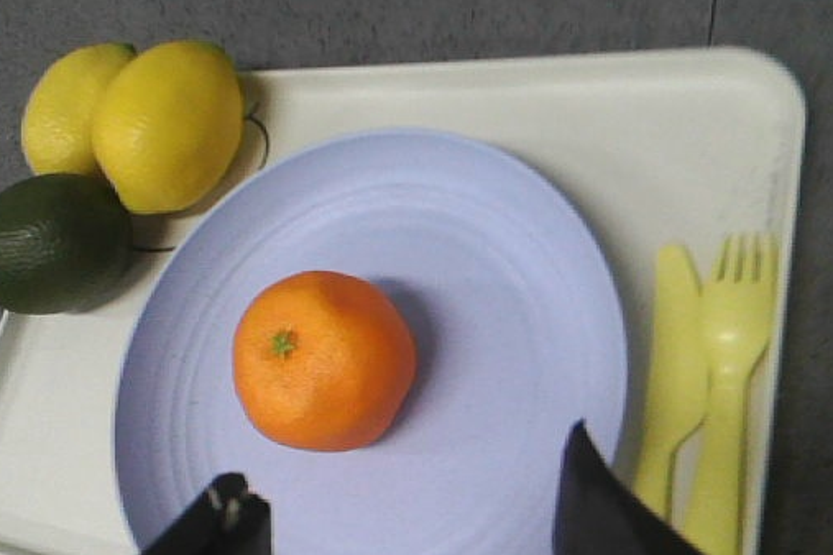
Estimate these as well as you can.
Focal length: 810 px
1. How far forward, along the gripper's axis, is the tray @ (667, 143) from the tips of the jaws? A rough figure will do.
The tray @ (667, 143) is 0.24m ahead.
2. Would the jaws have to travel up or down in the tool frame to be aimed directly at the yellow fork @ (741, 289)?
It's down.
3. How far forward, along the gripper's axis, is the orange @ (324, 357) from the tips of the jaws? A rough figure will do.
The orange @ (324, 357) is 0.17m ahead.
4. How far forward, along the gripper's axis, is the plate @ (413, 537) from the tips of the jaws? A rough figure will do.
The plate @ (413, 537) is 0.17m ahead.
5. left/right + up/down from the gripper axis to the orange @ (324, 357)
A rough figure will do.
Shift 0.03m left and 0.05m down.
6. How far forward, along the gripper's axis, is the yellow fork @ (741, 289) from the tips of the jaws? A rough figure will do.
The yellow fork @ (741, 289) is 0.19m ahead.
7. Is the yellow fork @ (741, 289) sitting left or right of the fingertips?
right
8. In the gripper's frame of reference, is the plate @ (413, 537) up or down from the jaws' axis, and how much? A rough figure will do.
You'd move 0.13m down.
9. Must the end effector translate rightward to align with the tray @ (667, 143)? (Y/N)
Y
